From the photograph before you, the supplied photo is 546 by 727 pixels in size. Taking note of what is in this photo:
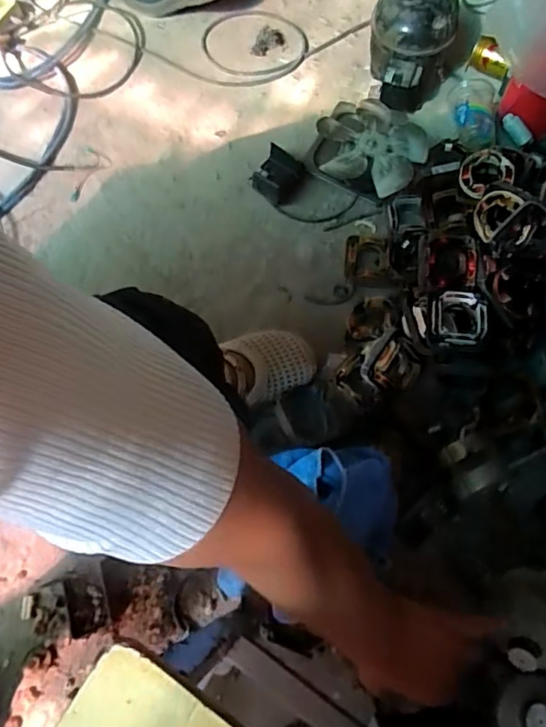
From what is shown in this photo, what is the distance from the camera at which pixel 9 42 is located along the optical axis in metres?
1.00

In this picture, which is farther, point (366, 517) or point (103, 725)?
point (366, 517)

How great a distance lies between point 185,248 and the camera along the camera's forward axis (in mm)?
891

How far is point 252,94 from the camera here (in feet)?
3.15

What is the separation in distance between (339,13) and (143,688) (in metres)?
1.16

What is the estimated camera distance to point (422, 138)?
0.84 meters

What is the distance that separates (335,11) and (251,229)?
1.826 feet

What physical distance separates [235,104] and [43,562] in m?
0.78

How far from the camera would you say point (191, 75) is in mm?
981

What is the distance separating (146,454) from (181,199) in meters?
0.72

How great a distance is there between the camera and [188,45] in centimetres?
101.2

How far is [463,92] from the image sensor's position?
863 mm

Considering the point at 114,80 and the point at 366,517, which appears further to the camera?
the point at 114,80

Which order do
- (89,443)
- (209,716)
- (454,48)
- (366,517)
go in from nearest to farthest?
(89,443) → (209,716) → (366,517) → (454,48)

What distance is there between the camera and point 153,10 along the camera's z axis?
102.3 cm

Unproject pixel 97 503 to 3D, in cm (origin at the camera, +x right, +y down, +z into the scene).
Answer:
(-6.9, 5.3, 23.9)

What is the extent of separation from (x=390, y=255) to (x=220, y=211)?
0.29 meters

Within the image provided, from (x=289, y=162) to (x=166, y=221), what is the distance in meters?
0.23

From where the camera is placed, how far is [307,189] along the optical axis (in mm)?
887

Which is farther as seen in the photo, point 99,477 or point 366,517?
point 366,517

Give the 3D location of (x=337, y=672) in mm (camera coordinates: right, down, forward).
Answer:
(78, 337, 673)

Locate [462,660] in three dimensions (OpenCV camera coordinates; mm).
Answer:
(172, 257, 522)

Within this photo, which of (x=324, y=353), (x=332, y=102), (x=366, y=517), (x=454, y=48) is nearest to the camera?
(x=366, y=517)
